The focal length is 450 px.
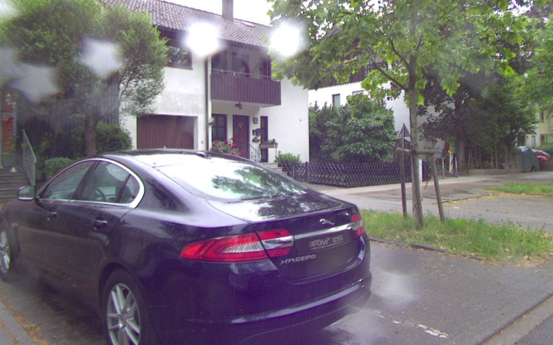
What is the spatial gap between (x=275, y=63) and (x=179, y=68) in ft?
29.7

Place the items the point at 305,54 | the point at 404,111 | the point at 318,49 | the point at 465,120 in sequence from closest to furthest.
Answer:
the point at 318,49, the point at 305,54, the point at 465,120, the point at 404,111

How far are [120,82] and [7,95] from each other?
3.08 m

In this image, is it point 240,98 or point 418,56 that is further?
point 240,98

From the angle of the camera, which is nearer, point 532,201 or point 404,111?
point 532,201

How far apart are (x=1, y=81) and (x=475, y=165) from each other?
22681 millimetres

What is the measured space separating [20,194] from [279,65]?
16.8 ft

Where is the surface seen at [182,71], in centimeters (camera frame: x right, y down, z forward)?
(-351, -362, 1631)

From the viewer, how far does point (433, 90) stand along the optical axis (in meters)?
23.2

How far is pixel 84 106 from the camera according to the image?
1142 centimetres

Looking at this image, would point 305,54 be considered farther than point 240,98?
No

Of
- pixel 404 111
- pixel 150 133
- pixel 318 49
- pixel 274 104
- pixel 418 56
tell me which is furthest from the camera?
pixel 404 111

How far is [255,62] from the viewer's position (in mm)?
20266

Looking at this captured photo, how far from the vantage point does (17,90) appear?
1059cm

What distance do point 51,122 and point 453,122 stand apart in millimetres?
17813

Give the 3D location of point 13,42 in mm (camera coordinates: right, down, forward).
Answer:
(-5999, -2859, 9837)

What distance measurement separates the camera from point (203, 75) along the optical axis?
665 inches

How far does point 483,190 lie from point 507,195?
1.06 m

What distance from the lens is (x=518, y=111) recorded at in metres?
25.7

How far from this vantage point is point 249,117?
20.1 m

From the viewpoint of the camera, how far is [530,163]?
96.9ft

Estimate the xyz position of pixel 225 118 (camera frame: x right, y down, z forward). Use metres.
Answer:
(-2.23, -2.26, 19.31)

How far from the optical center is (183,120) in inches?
660
